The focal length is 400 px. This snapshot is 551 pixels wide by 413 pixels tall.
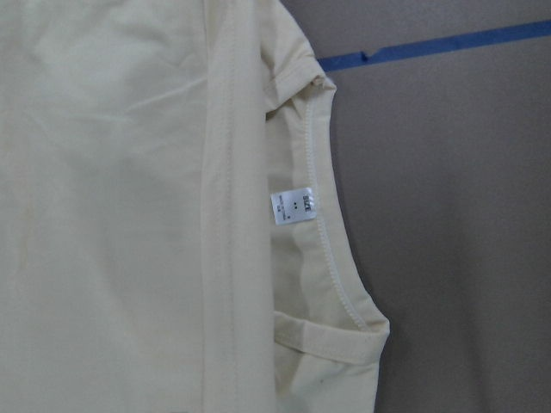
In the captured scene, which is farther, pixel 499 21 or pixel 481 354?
pixel 499 21

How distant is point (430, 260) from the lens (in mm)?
233

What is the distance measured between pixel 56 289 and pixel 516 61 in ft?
1.073

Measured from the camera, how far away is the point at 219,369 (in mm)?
237

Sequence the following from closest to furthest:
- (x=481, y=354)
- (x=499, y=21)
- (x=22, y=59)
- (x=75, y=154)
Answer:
(x=481, y=354)
(x=499, y=21)
(x=75, y=154)
(x=22, y=59)

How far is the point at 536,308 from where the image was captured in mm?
220

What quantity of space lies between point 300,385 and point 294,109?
0.168 m

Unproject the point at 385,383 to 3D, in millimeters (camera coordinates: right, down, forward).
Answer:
(62, 102, 227)

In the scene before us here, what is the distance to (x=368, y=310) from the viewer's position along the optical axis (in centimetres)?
23.0

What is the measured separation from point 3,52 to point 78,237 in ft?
0.554

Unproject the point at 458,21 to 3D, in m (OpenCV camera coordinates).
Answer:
(0.115, -0.117, 0.252)

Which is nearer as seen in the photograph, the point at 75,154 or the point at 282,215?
the point at 282,215

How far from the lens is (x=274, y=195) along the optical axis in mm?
251

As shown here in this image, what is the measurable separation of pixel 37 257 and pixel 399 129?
0.253 metres

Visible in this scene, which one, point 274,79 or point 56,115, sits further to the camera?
point 56,115

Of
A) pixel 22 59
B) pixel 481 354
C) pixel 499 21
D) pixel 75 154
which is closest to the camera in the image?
pixel 481 354

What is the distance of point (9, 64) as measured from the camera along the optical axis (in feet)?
1.008

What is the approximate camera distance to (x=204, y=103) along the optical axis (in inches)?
10.51

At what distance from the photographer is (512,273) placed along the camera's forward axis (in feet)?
0.738

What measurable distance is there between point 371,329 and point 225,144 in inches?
5.70

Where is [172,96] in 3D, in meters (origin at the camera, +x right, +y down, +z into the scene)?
(-0.071, -0.074, 0.271)

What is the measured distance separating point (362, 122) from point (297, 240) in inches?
3.36

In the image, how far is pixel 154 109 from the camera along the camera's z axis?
27.0cm
